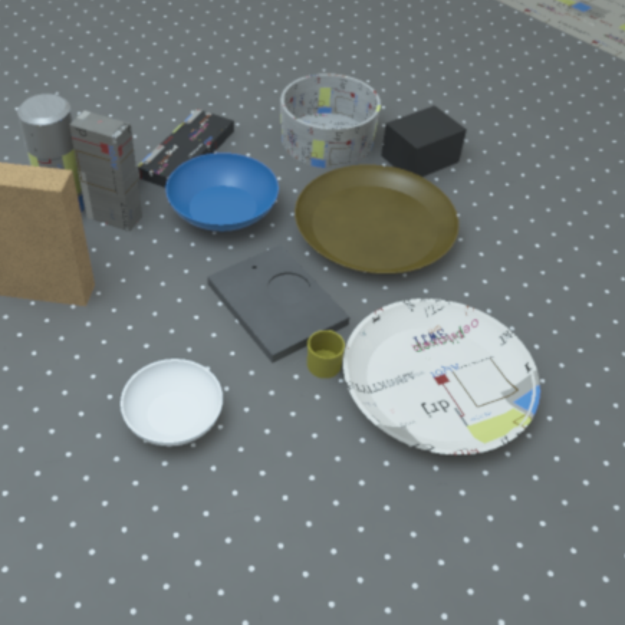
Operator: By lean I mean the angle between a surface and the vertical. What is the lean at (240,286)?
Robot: approximately 90 deg
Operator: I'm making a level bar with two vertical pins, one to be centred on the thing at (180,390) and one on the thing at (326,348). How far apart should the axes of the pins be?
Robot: approximately 0.149 metres
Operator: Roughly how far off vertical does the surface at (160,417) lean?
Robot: approximately 90 deg
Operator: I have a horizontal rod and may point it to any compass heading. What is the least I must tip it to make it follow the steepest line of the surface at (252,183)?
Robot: approximately 41 deg
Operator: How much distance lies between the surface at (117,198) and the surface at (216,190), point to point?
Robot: approximately 0.124 metres
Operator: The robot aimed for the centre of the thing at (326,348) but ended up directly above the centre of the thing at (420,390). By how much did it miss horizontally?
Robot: approximately 0.106 metres
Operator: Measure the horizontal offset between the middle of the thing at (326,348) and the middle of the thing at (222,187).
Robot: approximately 0.241 metres
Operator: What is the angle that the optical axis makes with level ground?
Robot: approximately 48 deg
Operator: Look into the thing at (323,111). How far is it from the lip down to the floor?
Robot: approximately 0.055 metres
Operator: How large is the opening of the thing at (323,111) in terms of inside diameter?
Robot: approximately 0.114 metres
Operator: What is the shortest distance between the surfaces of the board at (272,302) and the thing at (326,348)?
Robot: approximately 0.011 metres
